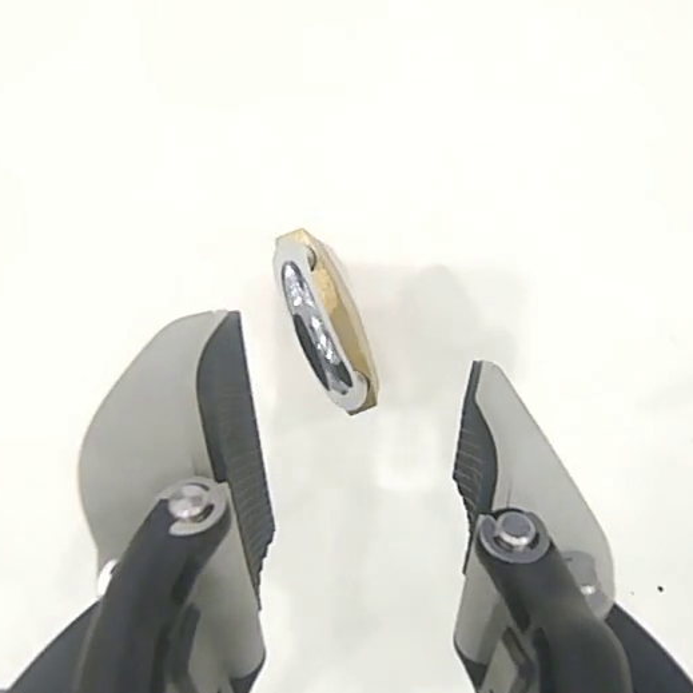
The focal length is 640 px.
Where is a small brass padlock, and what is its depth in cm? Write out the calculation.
Pixel: (322, 314)
Edge pixels: (291, 231), (363, 411)
Size in pixels = √((363 - 291)² + (411 - 231)²) = 194 px
Physical size ≈ 4.1 cm
Distance from the camera = focal length × physical size / size in pixels = 640 × 4.1 / 194 = 13.5 cm
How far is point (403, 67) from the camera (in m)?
0.172
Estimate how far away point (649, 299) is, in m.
0.178
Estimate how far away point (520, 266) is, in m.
0.178
